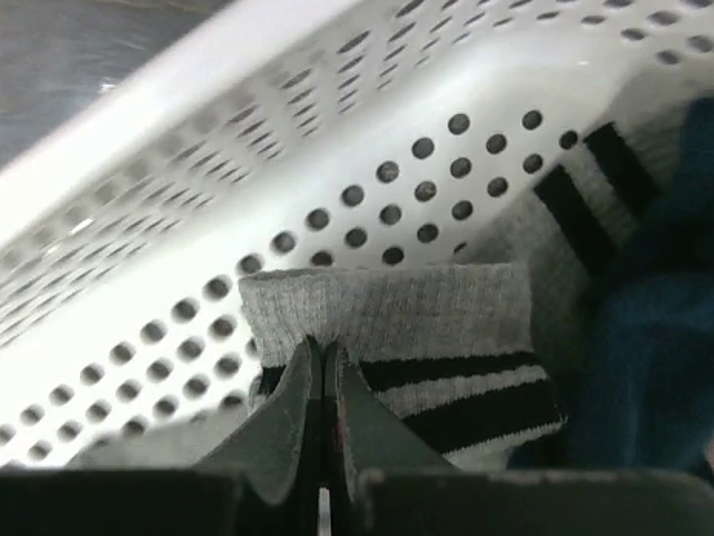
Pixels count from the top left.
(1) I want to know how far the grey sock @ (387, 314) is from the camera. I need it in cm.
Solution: 15.3 centimetres.
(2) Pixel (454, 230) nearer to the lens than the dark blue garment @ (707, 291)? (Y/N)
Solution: N.
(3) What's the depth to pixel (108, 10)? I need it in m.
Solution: 0.162 metres.
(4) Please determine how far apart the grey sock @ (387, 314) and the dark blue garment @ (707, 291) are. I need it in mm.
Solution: 75 millimetres.
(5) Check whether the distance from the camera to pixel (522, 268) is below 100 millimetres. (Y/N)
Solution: N.
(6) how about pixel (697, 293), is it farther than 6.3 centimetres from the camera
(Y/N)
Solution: Y.
